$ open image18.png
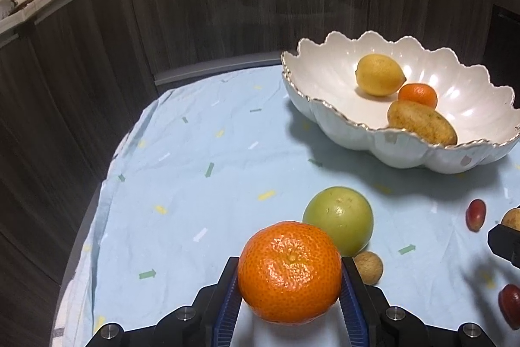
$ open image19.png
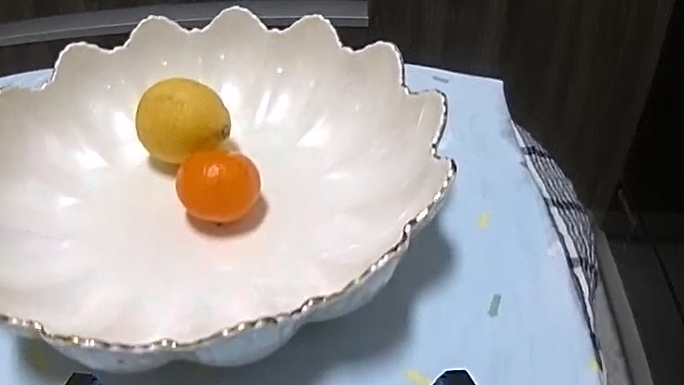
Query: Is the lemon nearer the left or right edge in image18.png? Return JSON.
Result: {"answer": "right"}
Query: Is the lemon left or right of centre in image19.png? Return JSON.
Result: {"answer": "left"}
